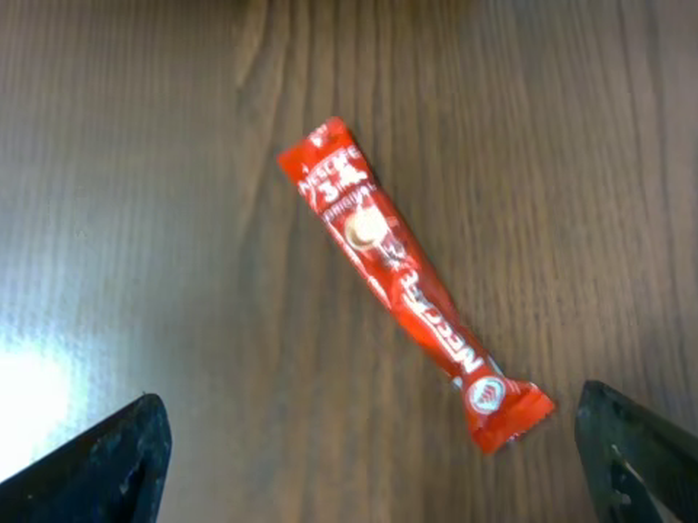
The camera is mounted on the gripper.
farther one between pixel [105, 426] and pixel [343, 375] ... pixel [343, 375]
estimated depth of pixel [381, 157] (mm) ... 218
pixel [19, 225] depth from viewpoint (mm) ... 201
camera range to pixel [271, 456] (mm) ... 186
pixel [660, 179] distance from lens (mm) ... 225
estimated depth of pixel [438, 243] (mm) ... 210
3D dist pixel [438, 243] to pixel [343, 375] (mm) ... 71
